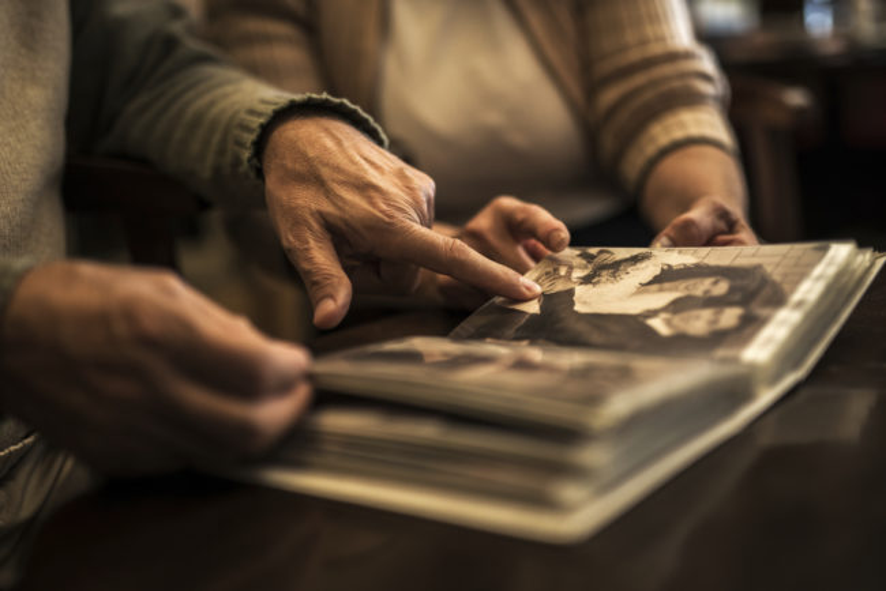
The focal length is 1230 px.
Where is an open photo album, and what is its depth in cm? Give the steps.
Position in the image: (574, 384)
Endpoints: (241, 477), (879, 264)
Apparent size = sqrt((879 - 241)^2 + (477 - 264)^2) = 673 px
Real size ≈ 32.0 cm
Depth = focal length * real size / apparent size = 1230 * 32.0 / 673 = 58.5 cm
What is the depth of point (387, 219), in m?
0.797
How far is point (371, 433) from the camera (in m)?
0.564
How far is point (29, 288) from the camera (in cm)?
58.3
